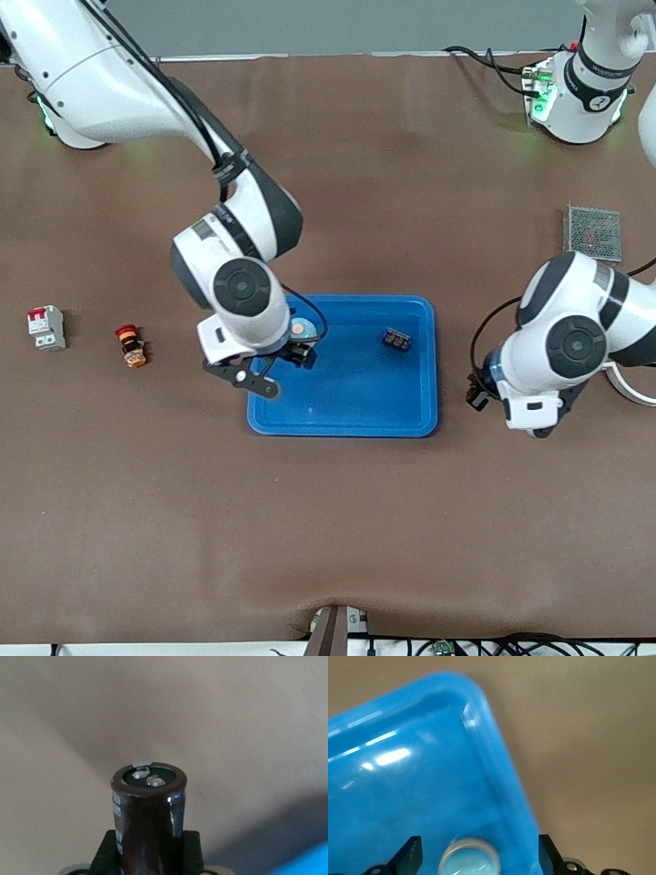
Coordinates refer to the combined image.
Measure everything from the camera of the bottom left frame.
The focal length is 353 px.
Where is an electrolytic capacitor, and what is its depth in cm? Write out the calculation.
Position in the image: (149, 840)
Endpoints: (116, 844), (182, 844)
Apparent span = 182 - 116 = 66 px
Actual span ~ 2.5 cm
Depth = focal length * actual span / apparent span = 353 * 2.5 / 66 = 13.4 cm
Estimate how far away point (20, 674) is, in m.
0.208
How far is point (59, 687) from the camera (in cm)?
20.8
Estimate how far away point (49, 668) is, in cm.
20.5
